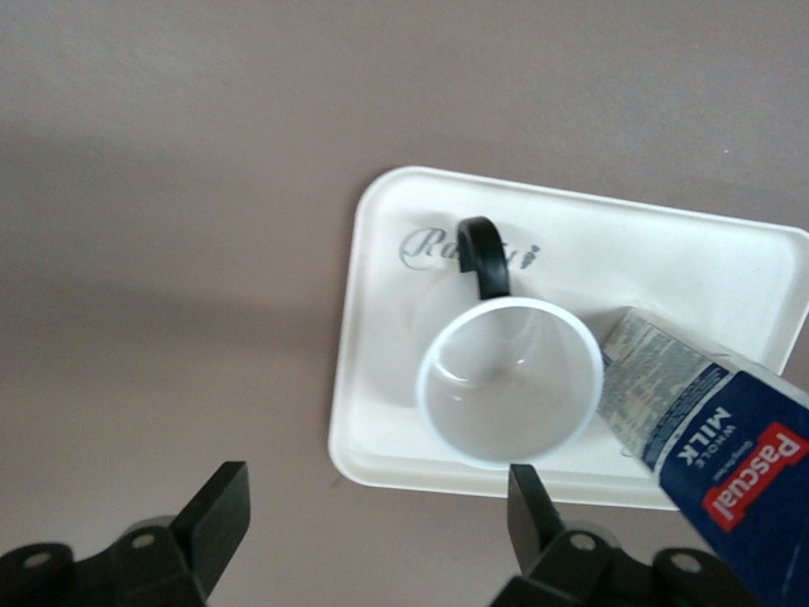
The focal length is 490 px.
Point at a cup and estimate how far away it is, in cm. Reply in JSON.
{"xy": [510, 378], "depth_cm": 32.7}
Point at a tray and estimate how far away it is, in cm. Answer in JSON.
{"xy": [728, 278], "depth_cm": 32.4}
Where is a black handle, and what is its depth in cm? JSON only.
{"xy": [482, 253], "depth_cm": 23.5}
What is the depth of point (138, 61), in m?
0.262
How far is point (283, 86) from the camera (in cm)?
27.0
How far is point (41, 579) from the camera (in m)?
0.095
